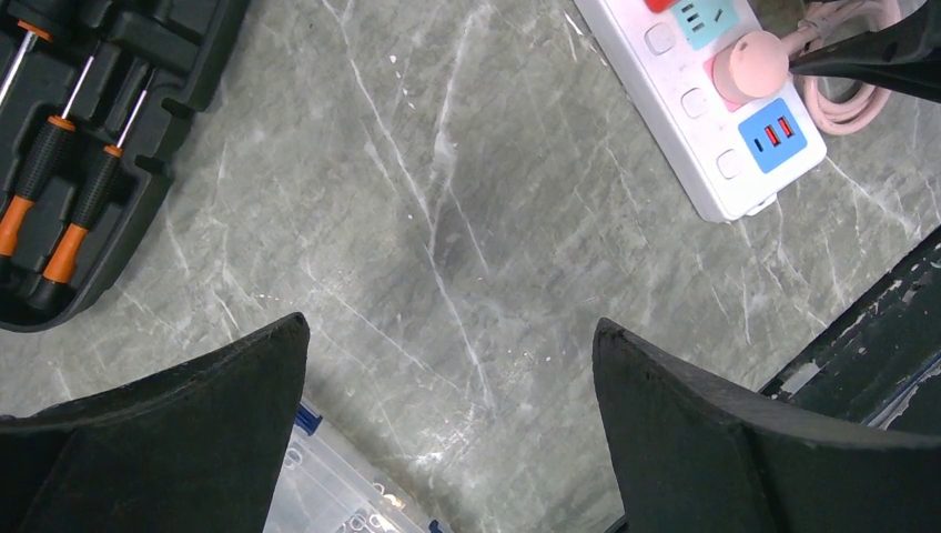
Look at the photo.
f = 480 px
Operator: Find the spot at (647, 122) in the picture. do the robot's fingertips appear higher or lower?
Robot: Lower.
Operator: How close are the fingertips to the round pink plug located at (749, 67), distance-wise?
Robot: About 23.4 centimeters.
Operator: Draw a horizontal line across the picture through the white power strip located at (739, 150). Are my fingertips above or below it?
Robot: Below.
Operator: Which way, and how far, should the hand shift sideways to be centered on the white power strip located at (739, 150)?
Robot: Right 16.4 centimeters.
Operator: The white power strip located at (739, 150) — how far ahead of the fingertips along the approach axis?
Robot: About 15.3 centimeters.
